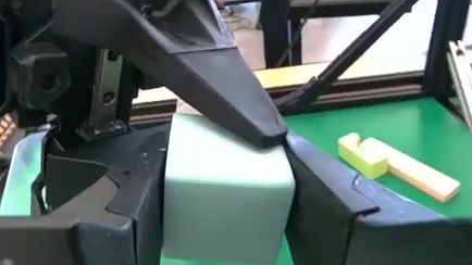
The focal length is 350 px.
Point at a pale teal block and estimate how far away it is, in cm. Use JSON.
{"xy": [230, 179], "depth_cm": 8.5}
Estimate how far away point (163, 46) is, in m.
0.11
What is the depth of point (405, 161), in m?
0.45
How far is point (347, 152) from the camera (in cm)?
48.3
